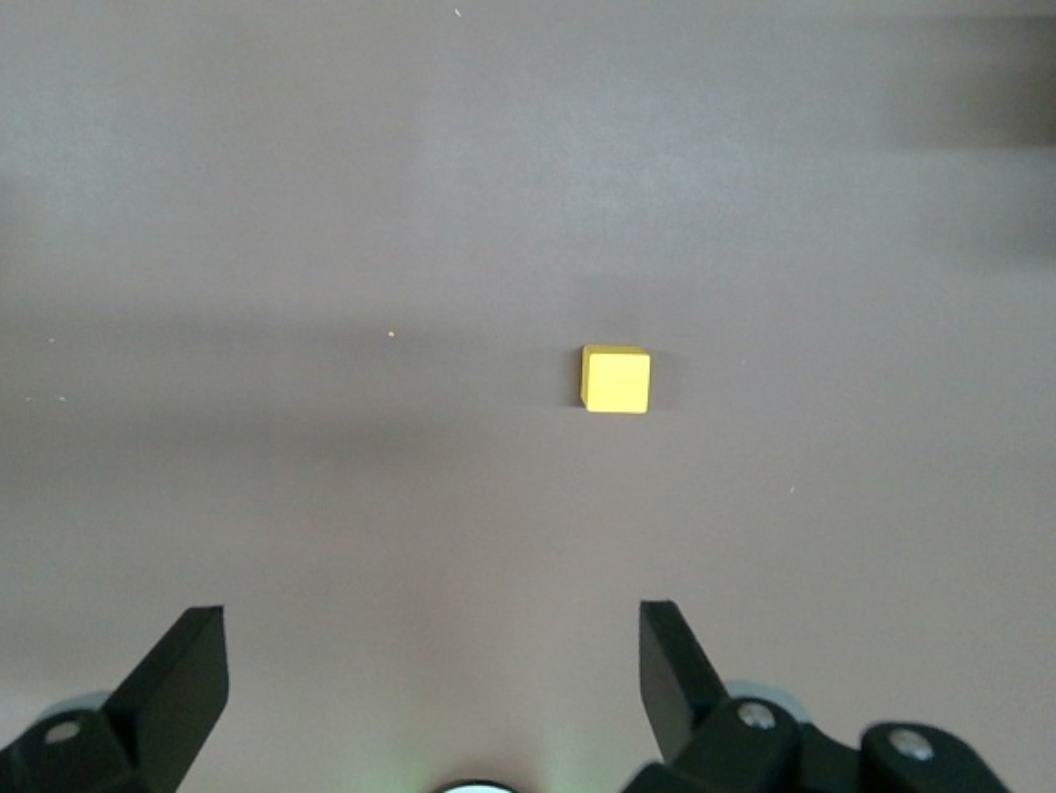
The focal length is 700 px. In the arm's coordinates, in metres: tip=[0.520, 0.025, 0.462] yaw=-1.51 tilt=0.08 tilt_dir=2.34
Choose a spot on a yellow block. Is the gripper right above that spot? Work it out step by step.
Yellow block: pixel (614, 371)
Going straight down, the gripper lands at: (493, 339)
Offset right in the image ≈ 0.100 m
Offset up in the image ≈ -0.019 m
Image right, in the arm's axes = (cos(yaw), sin(yaw)) = (cos(-1.51), sin(-1.51)) = (0.061, -0.998)
Image up, in the arm's axes = (-sin(yaw), cos(yaw)) = (0.998, 0.061)
Move = offset right * image right + offset up * image up = 0.100 * (0.061, -0.998) + (-0.019) * (0.998, 0.061) = (-0.013, -0.101) m
Target = tip + move = (0.520, 0.025) + (-0.013, -0.101) = (0.507, -0.076) m
Length of the move = sqrt((-0.013)^2 + (-0.101)^2) = 0.102 m
Lined up (within 0.02 m)? 0.102 >= 0.02, so no
